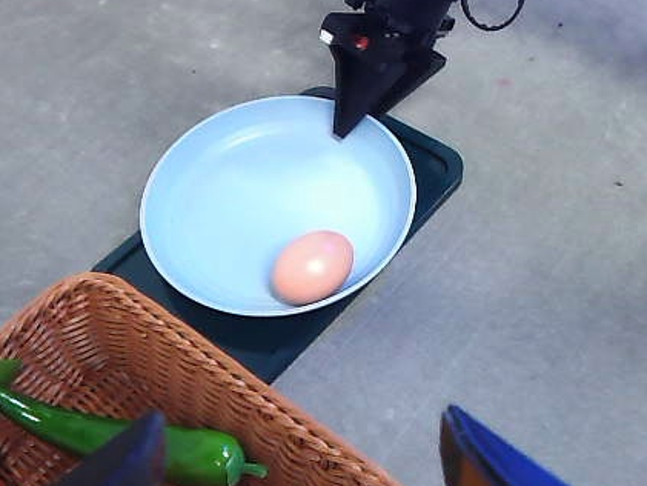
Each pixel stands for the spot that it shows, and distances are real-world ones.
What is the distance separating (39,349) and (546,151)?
396 millimetres

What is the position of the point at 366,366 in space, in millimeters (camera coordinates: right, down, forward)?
(28, 81, 453)

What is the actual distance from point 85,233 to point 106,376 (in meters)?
0.138

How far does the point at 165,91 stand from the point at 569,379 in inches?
16.66

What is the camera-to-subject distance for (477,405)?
1.414 ft

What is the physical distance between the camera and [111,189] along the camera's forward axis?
0.571 metres

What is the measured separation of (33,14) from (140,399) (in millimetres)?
482

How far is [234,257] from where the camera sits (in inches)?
20.02

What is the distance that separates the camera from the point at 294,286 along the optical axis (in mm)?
459

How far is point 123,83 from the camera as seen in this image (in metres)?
0.652

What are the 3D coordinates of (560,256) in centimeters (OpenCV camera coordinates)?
(16.6, 0.9, 49.2)

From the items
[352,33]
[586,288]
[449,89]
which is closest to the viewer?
[586,288]

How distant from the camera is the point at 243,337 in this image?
18.35 inches

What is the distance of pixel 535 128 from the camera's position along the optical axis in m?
0.569

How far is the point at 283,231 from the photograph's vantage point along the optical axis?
521 mm

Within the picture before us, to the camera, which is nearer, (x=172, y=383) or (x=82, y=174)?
(x=172, y=383)

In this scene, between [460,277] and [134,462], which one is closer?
[134,462]

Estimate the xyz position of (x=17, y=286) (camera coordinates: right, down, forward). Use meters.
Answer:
(-0.228, 0.033, 0.519)

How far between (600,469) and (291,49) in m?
0.444

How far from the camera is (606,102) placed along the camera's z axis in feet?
1.898

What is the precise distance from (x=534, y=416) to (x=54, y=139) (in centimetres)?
45.6

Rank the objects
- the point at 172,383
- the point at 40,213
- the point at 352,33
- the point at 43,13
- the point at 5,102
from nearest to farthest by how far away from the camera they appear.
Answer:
the point at 172,383 < the point at 352,33 < the point at 40,213 < the point at 5,102 < the point at 43,13
